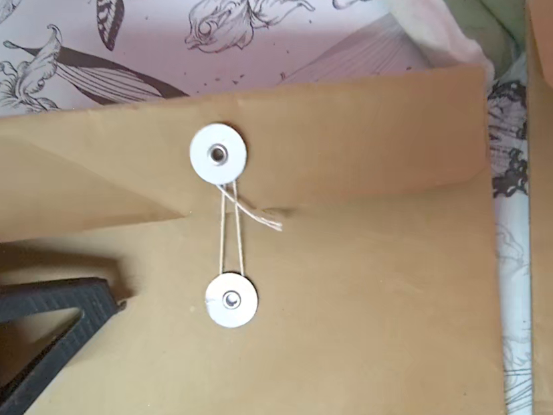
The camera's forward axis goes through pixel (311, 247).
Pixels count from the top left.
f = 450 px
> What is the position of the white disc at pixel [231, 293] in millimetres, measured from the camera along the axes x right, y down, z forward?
(-35, 23, 209)
